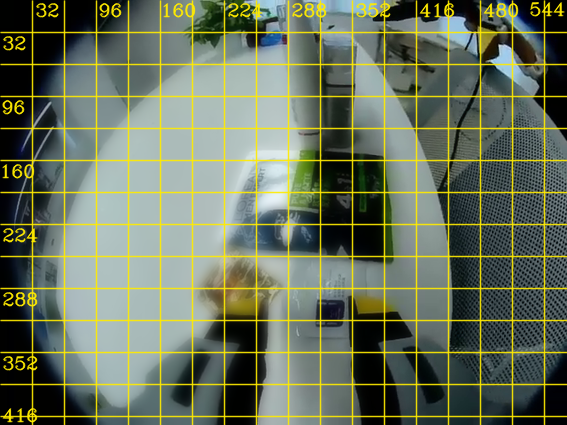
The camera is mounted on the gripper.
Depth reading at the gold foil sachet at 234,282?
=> The depth is 15.0 centimetres.
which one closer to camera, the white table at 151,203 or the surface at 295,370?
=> Closer: the surface at 295,370
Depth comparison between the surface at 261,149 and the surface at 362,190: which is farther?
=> Looks like the surface at 261,149.
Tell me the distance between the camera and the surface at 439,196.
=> 19.2 centimetres from the camera.
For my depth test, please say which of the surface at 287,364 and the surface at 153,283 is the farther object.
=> The surface at 153,283 is deeper.
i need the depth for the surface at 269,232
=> About 16.4 centimetres from the camera.
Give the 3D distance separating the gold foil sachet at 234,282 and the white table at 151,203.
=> I'd say 18.3 centimetres.
